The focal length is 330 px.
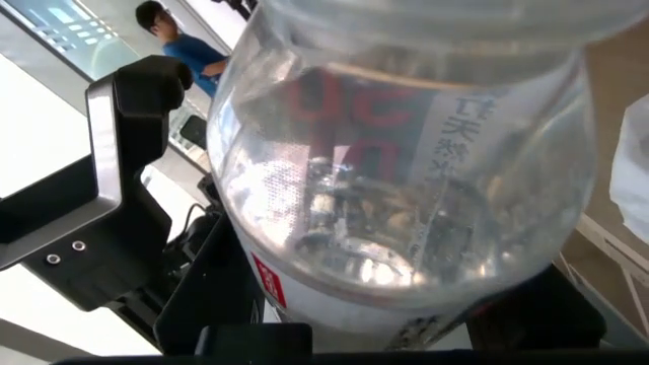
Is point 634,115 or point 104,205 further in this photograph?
point 634,115

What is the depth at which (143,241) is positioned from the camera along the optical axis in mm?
243

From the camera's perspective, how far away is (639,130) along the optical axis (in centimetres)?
44.4

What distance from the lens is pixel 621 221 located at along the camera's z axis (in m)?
0.444

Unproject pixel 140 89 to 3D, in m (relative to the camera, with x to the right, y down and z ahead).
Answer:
(-0.106, -0.054, 0.190)

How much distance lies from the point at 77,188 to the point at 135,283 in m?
0.081

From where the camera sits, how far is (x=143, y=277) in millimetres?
248

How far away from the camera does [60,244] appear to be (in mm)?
218

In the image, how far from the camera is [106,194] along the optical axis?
8.62 inches

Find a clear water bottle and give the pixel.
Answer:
[407,132]

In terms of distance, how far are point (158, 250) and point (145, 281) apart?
0.026 metres

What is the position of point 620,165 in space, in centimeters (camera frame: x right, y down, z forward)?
(39.7, -2.1, 43.5)

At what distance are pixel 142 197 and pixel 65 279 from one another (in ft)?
0.263

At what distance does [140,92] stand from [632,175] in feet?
1.828

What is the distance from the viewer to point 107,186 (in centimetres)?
21.7

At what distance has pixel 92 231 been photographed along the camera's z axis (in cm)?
22.1
